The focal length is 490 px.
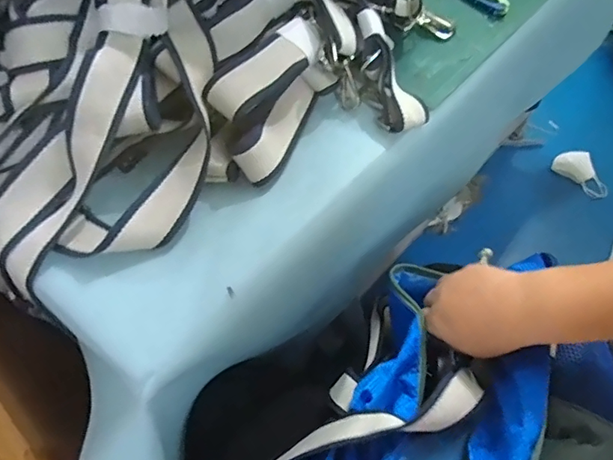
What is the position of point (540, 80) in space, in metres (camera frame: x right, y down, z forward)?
(0.591, -0.377, 1.159)

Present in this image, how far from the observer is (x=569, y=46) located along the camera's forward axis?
3.746ft

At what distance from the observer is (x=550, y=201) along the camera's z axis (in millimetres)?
1267

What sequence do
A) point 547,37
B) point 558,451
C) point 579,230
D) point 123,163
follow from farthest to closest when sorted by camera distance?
point 579,230 > point 547,37 > point 123,163 > point 558,451

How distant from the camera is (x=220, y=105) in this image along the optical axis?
0.40 m

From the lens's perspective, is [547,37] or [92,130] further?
[547,37]

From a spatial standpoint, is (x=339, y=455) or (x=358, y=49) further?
(x=358, y=49)

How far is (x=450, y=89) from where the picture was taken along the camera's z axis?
0.46 meters

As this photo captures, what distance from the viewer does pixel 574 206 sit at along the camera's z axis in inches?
49.47

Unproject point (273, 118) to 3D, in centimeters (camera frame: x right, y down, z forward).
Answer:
(-2.5, -9.5, 42.6)

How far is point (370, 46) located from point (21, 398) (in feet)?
1.42

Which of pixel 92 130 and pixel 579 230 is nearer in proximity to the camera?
pixel 92 130

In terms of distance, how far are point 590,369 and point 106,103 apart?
0.46 m

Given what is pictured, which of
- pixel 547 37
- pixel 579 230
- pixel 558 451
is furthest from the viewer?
pixel 579 230

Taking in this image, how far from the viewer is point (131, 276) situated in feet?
1.24

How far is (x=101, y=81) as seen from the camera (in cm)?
39.0

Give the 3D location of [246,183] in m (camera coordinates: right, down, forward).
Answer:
(-0.047, -0.039, 0.417)

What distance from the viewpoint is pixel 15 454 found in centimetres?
39.2

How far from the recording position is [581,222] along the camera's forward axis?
1.24 meters

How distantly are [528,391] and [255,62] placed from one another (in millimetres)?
352

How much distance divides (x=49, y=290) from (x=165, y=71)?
189 mm

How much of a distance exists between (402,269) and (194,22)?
297 millimetres

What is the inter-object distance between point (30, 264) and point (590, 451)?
466mm
